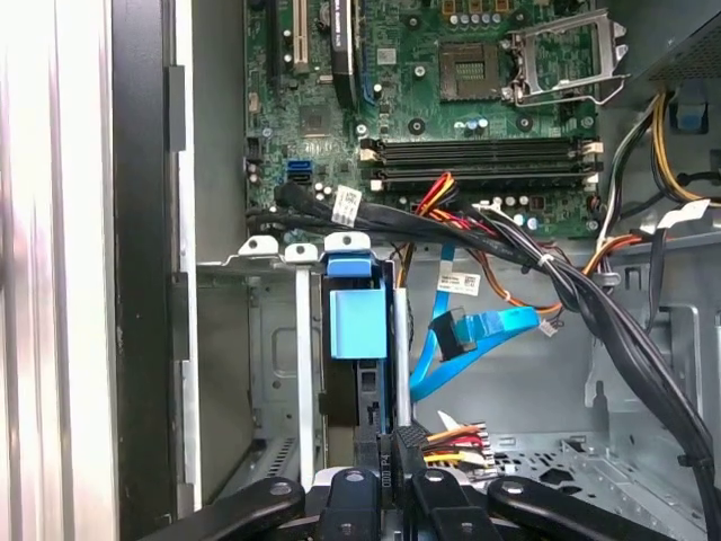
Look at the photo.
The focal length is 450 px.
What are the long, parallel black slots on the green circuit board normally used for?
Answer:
They are normally used to hold memory modules for the computer.
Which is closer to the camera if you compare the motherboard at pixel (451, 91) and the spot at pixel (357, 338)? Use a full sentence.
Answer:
Between the motherboard at pixel (451, 91) and the spot at pixel (357, 338), the one more in the foreground is the spot at pixel (357, 338).
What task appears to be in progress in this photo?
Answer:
The robot appears to be working on the inside of an open desktop computer, handling its connectors or components.
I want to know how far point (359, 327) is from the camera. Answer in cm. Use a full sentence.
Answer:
The depth of point (359, 327) is 17.0 cm.
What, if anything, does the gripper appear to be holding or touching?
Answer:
The gripper's fingers appear to be closed on or touching a black connector at the lower centre of the view.
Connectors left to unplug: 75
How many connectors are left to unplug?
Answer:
75 connectors
